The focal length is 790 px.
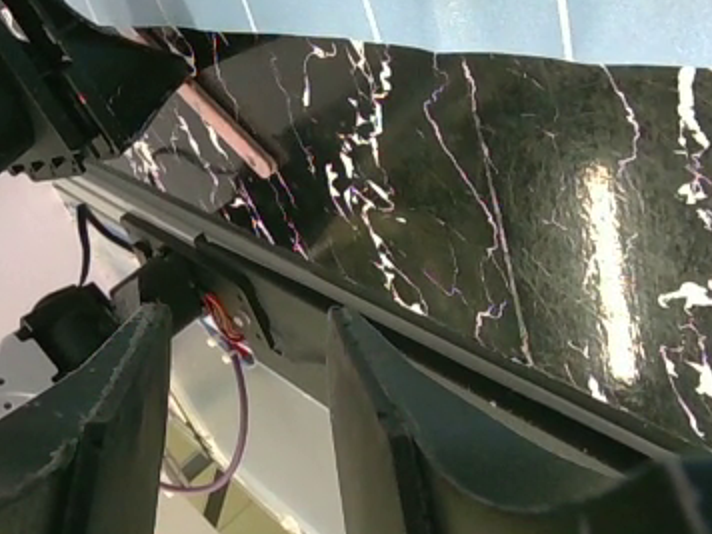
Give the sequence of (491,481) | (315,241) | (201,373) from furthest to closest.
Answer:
1. (201,373)
2. (315,241)
3. (491,481)

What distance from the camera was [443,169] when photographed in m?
0.32

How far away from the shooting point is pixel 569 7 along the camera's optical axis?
225 mm

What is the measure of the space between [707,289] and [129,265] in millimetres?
645

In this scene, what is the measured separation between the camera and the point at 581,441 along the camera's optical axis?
1.245 feet

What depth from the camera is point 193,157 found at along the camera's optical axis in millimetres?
503

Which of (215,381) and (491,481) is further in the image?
(215,381)

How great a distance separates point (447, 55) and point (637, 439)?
0.588 feet

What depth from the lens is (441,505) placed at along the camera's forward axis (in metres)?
0.06

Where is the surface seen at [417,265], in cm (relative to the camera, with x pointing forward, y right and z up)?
(38.3, 2.8, 0.1)

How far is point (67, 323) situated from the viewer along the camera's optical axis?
563 millimetres

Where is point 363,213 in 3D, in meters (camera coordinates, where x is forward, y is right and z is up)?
(0.389, 0.003, 0.027)

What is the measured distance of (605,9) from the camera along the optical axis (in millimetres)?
218

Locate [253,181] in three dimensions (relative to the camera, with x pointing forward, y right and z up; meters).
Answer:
(0.459, -0.061, 0.051)

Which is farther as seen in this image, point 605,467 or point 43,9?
point 605,467

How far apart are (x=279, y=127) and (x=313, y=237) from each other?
7.6cm

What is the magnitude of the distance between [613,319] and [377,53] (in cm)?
13.3

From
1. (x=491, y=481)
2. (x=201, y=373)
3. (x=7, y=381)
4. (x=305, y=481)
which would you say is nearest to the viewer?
(x=491, y=481)

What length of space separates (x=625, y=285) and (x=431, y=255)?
101mm

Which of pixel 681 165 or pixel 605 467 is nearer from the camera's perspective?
pixel 681 165

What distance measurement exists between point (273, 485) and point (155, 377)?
0.86 metres

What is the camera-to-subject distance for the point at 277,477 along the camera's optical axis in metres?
0.90

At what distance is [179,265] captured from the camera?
0.62m
